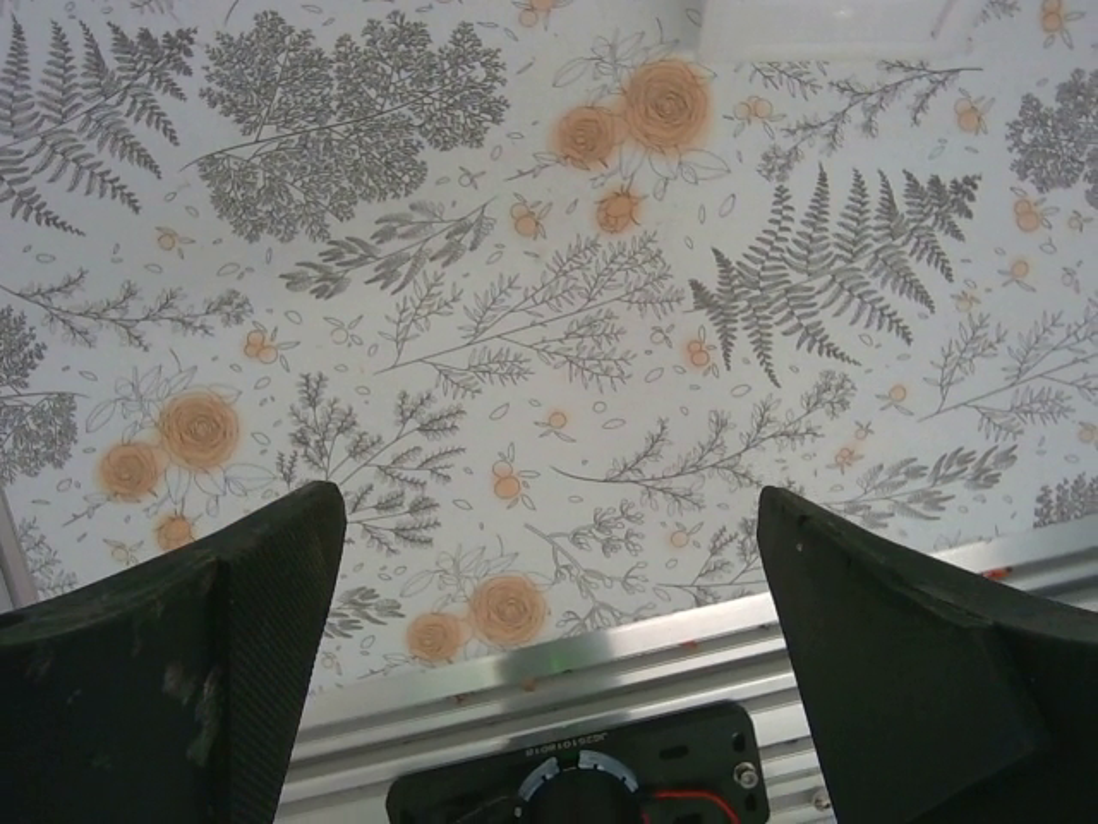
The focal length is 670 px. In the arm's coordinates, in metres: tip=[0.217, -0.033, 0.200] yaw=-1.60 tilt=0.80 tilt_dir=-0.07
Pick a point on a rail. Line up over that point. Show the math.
Rail: at (687, 636)
Where the gripper would land: (536, 424)
Error right in the picture ≈ 0.081 m
Error up in the picture ≈ -0.115 m
Picture right, in the arm's axes = (cos(yaw), sin(yaw)) = (cos(-1.60), sin(-1.60)) = (-0.029, -1.000)
Picture up, in the arm's axes = (-sin(yaw), cos(yaw)) = (1.000, -0.029)
Move = error right * picture right + error up * picture up = 0.081 * (-0.029, -1.000) + (-0.115) * (1.000, -0.029) = (-0.117, -0.078) m
Target = tip + move = (0.217, -0.033) + (-0.117, -0.078) = (0.100, -0.111) m
Distance to move = sqrt((-0.117)^2 + (-0.078)^2) = 0.141 m
Lined up already (within 0.02 m)? 0.141 >= 0.02, so no
